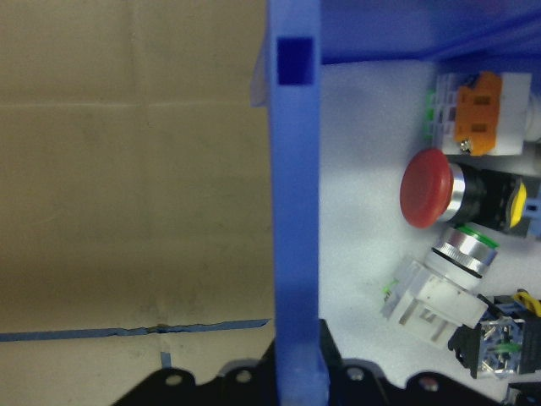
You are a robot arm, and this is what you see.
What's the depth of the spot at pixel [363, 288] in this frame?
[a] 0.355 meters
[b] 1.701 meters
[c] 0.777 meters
a

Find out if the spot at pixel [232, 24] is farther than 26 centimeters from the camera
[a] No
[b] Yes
b

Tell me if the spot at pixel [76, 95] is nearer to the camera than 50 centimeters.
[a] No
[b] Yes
b

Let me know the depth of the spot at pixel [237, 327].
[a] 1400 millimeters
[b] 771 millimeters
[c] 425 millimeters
c

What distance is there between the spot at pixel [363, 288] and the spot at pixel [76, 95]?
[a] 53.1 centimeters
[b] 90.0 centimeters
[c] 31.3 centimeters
c

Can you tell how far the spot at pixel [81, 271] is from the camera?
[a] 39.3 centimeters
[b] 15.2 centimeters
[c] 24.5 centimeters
a

